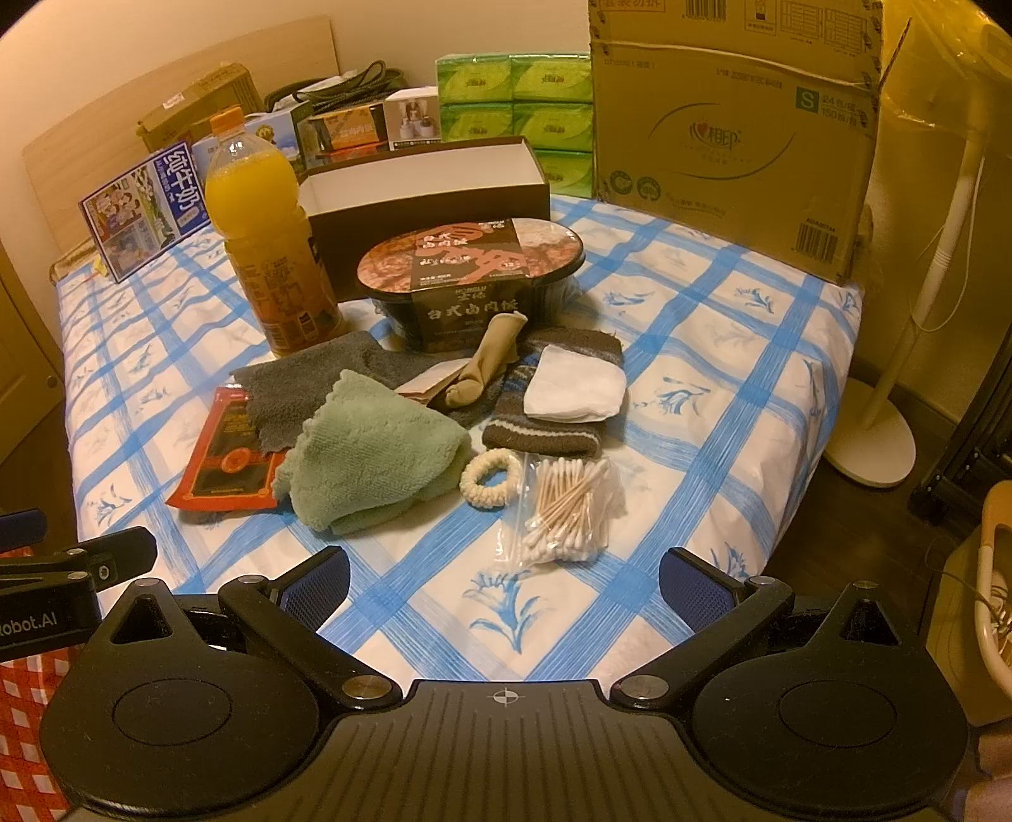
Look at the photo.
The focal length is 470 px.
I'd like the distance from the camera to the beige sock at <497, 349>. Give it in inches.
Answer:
15.0 inches
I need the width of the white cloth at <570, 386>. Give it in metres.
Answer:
0.075 metres
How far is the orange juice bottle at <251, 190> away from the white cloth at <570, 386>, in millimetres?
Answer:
325 millimetres
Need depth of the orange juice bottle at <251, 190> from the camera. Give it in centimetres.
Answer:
32.4 centimetres
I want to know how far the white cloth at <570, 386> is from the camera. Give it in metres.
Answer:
0.373 metres
